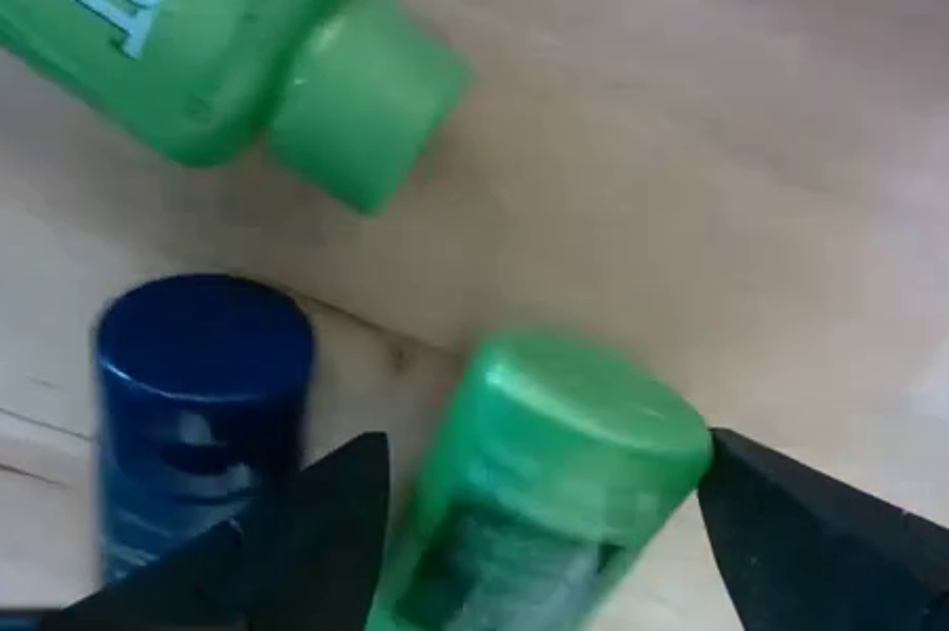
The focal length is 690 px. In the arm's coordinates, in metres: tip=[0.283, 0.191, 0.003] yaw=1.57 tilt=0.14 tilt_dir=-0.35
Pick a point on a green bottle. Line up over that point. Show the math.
Green bottle: at (569, 459)
Where the gripper would land: (559, 470)
Gap right in the picture ≈ 0.000 m
Gap up in the picture ≈ 0.015 m
Picture right, in the arm's axes = (cos(yaw), sin(yaw)) = (cos(1.57), sin(1.57)) = (0.001, 1.000)
Picture up, in the arm's axes = (-sin(yaw), cos(yaw)) = (-1.000, 0.001)
Move = gap right × picture right + gap up × picture up = 0.000 × (0.001, 1.000) + 0.015 × (-1.000, 0.001) = (-0.015, 0.000) m
New position = tip + move = (0.283, 0.191) + (-0.015, 0.000) = (0.268, 0.191) m
Length of the move = √((-0.015)² + 0.000²) = 0.015 m
Lined up before the move (within 0.02 m)? 0.015 < 0.02, so yes
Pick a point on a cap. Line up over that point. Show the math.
Cap: at (377, 80)
Where the gripper would land: (559, 470)
Gap right in the picture ≈ -0.022 m
Gap up in the picture ≈ 0.059 m
Picture right, in the arm's axes = (cos(yaw), sin(yaw)) = (cos(1.57), sin(1.57)) = (0.001, 1.000)
Picture up, in the arm's axes = (-sin(yaw), cos(yaw)) = (-1.000, 0.001)
Move = gap right × picture right + gap up × picture up = -0.022 × (0.001, 1.000) + 0.059 × (-1.000, 0.001) = (-0.059, -0.022) m
New position = tip + move = (0.283, 0.191) + (-0.059, -0.022) = (0.224, 0.169) m
Length of the move = √((-0.059)² + (-0.022)²) = 0.063 m
Lined up before the move (within 0.02 m)? 0.063 ≥ 0.02, so no
